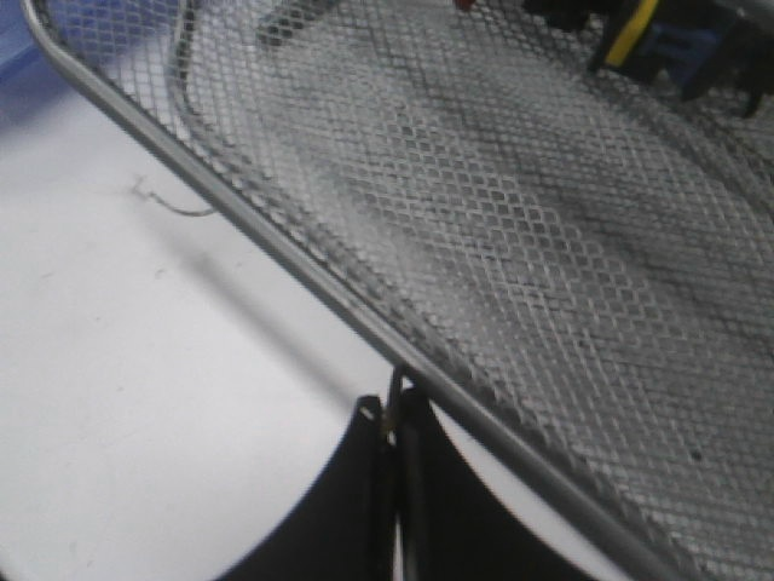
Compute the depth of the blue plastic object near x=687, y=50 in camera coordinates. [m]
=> 0.191 m
